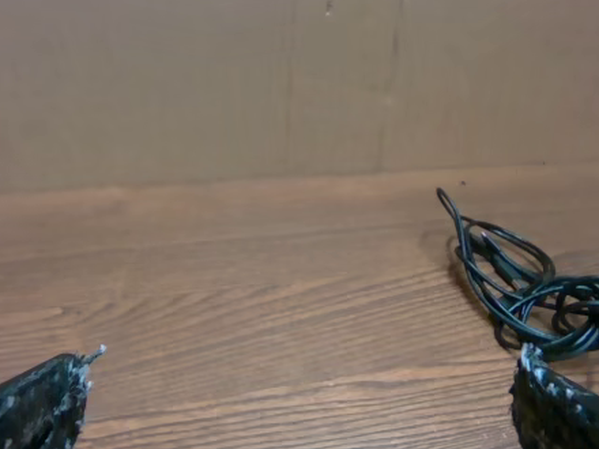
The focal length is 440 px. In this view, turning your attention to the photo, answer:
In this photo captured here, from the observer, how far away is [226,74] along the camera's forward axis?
0.56 meters

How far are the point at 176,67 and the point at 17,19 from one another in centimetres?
17.3

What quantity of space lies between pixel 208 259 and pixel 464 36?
1.546 ft

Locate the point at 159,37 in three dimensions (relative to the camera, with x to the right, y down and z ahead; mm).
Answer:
(-166, -223, 527)

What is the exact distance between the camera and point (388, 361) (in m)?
0.34

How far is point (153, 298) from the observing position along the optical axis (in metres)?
0.39

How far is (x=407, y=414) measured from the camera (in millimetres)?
293

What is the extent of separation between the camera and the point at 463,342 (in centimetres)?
35.6

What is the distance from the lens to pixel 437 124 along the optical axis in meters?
0.67

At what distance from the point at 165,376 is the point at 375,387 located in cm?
14.9

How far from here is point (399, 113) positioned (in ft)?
2.12

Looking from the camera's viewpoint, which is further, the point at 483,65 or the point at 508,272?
the point at 483,65

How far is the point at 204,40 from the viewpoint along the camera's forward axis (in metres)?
0.54

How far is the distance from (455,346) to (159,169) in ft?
1.43

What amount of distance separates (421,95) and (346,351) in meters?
0.44

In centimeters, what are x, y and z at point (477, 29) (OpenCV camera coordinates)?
(24.9, -27.4, 61.4)

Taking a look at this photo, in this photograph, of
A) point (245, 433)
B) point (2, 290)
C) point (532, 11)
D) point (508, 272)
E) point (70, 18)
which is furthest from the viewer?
point (532, 11)

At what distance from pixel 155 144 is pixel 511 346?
473mm

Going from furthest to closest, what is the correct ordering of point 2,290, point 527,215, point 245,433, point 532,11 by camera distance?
1. point 532,11
2. point 527,215
3. point 2,290
4. point 245,433

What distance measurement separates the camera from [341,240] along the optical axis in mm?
491

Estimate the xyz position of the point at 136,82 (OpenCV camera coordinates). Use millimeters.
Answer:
(-200, -174, 544)

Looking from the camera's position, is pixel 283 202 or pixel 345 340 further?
pixel 283 202

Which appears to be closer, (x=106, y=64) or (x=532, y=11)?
(x=106, y=64)
